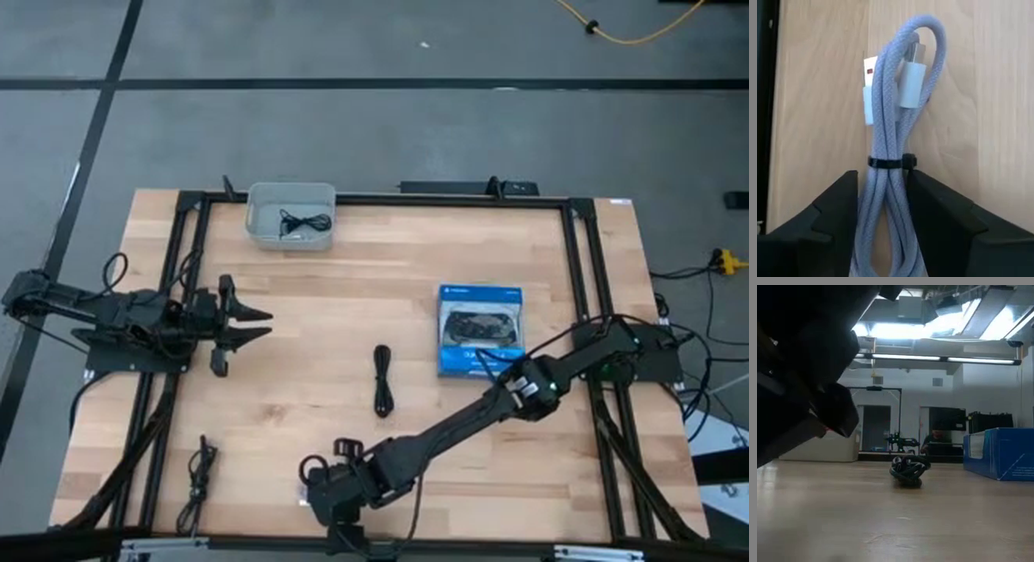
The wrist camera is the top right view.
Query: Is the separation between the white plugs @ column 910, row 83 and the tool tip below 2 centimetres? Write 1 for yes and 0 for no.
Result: 0
